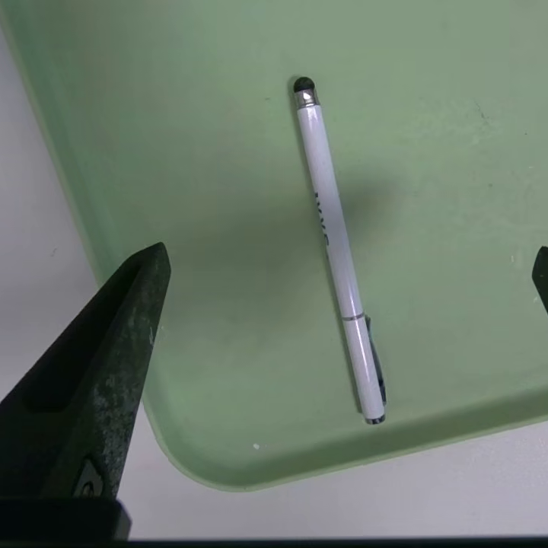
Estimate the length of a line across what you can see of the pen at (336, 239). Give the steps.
Actual size ~ 13.9 cm
Edges: (300, 78), (377, 423)
Size in the image = sqrt((377 - 300)**2 + (423 - 78)**2) = 353 px
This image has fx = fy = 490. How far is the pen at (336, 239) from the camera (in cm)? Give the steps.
Depth = focal length * actual size / size in the image = 490 * 13.9 / 353 = 19.3 cm
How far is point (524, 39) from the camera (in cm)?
18.0
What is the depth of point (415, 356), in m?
0.205
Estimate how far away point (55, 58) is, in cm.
18.4
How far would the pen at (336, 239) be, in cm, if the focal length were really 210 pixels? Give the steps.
Depth = focal length * actual size / size in the image = 210 * 13.9 / 353 = 8.3 cm
